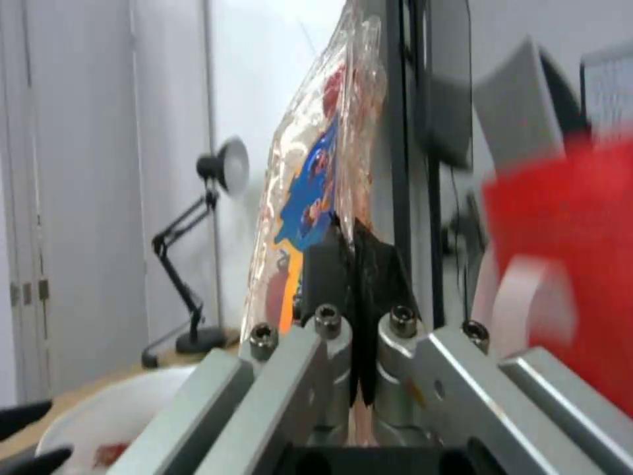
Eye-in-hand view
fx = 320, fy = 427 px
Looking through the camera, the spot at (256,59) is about 40 in away.
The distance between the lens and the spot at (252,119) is 41 in.
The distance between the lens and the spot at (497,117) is 62 in.
